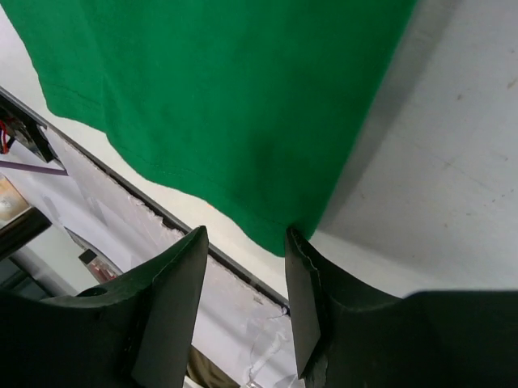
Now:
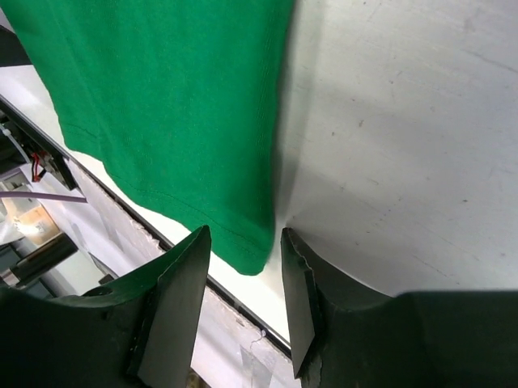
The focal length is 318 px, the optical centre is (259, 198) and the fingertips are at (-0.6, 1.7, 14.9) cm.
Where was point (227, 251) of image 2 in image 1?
[259, 234]
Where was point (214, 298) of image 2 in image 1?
[230, 277]
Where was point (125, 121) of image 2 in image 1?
[142, 82]
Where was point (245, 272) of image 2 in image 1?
[278, 253]
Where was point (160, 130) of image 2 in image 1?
[190, 94]
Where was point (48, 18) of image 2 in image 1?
out of view
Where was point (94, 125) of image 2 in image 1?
[90, 87]
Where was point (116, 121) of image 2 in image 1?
[130, 81]
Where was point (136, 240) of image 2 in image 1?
[131, 217]
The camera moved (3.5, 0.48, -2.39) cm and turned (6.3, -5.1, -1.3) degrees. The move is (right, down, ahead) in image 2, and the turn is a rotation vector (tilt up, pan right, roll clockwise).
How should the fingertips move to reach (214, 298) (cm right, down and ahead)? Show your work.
Same point in image 1: (230, 277)
Lens distortion: small
Without the rotation = (230, 277) rotated by (-6.3, 5.1, 1.3) degrees = (256, 315)
Shift in x = 256 − 214 = 42 px
Pixels from centre = 256 − 259 = -3 px
Depth = (focal length × move right − pixels from centre × move ahead) ÷ shift = (318 × 3.5 − (-3) × (-2.39)) ÷ 42 = (1113 − 7.17) ÷ 42 = 1105.83 ÷ 42 = 26.3 cm
Right of the camera = (x − centre x) × depth ÷ focal length = (214 − 259) × 26.3 ÷ 318 = -3.7 cm
Down from the camera = (y − centre y) × depth ÷ focal length = (298 − 198) × 26.3 ÷ 318 = 8.3 cm
From the fingertips = (right, down, depth) − fingertips = (-3.7, 8.3, 26.3) − (-0.6, 1.7, 14.9) = (-3.1, 6.6, 11.4) cm
Between the fingers? no
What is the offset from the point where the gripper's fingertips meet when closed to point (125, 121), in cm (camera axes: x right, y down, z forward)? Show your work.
Same point in image 1: (142, 82)
Lens distortion: small
Without the rotation = (142, 82) rotated by (-6.3, 5.1, 1.3) degrees = (179, 121)
Shift in x = 179 − 125 = 54 px
Pixels from centre = 179 − 259 = -80 px
Depth = (focal length × move right − pixels from centre × move ahead) ÷ shift = (318 × 3.5 − (-80) × (-2.39)) ÷ 54 = (1113 − 191.2) ÷ 54 = 921.8 ÷ 54 = 17.1 cm
Right of the camera = (x − centre x) × depth ÷ focal length = (125 − 259) × 17.1 ÷ 318 = -7.2 cm
Down from the camera = (y − centre y) × depth ÷ focal length = (121 − 198) × 17.1 ÷ 318 = -4.1 cm
From the fingertips = (right, down, depth) − fingertips = (-7.2, -4.1, 17.1) − (-0.6, 1.7, 14.9) = (-6.6, -5.8, 2.2) cm
Between the fingers? no
